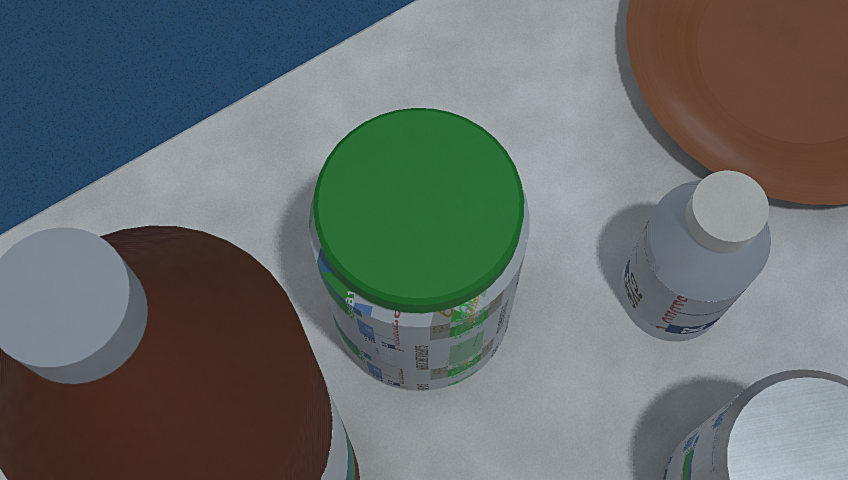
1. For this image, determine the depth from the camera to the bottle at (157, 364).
25.9 centimetres
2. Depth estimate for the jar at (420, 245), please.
41.8 centimetres
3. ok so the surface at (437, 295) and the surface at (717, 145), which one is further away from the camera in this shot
The surface at (717, 145)
